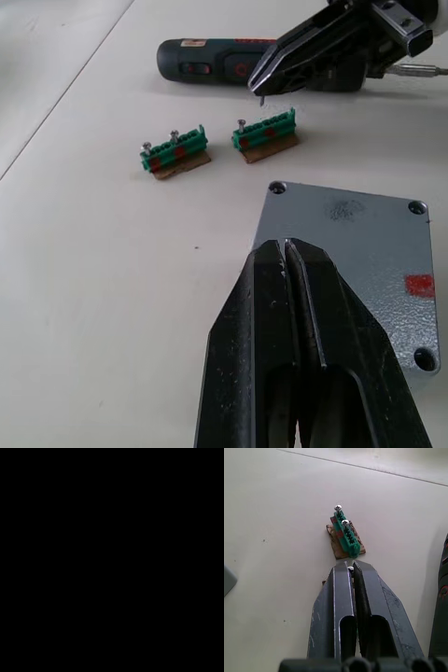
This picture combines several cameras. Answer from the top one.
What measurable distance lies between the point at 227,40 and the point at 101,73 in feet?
0.425

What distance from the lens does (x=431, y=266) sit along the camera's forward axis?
0.143m

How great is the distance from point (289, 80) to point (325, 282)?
0.705 feet

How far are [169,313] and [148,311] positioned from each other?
0.012 meters

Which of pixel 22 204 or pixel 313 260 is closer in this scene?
pixel 313 260

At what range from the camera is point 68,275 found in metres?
0.221

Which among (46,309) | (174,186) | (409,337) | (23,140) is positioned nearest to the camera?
(409,337)

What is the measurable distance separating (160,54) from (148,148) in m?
0.109

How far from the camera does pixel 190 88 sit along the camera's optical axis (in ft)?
1.050

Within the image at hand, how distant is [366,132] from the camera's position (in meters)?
0.267

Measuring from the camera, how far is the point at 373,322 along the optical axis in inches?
2.54

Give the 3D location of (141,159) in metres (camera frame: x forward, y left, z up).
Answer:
(0.259, 0.057, 0.045)

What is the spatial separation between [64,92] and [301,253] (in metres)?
0.325

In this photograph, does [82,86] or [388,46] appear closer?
[388,46]

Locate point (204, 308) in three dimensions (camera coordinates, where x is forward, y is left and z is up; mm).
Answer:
(200, 10, -46)

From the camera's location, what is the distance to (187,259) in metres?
0.220

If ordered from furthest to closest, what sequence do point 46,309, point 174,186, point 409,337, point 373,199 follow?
1. point 174,186
2. point 46,309
3. point 373,199
4. point 409,337

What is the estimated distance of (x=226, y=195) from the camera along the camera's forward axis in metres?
0.248

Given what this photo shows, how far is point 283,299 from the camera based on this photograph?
0.068 meters

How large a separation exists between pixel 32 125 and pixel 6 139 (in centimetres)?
2.3

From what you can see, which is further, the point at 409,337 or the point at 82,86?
the point at 82,86

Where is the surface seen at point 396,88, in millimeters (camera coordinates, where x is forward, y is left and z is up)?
(294, -143, 113)

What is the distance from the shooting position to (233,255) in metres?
0.219
